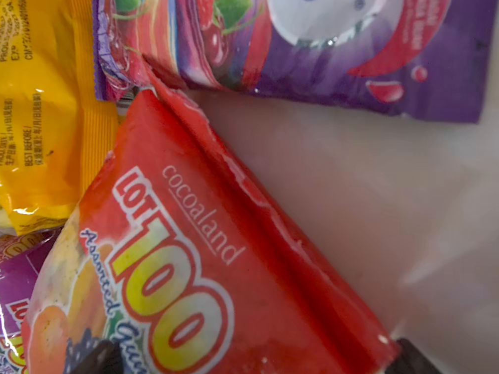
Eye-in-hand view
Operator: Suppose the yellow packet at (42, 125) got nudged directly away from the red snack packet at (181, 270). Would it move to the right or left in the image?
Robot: left
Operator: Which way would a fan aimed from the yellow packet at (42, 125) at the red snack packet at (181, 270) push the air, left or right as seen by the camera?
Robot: right
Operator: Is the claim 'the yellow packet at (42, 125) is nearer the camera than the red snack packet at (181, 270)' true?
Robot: no
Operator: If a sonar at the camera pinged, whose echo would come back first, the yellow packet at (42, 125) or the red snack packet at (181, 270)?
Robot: the red snack packet
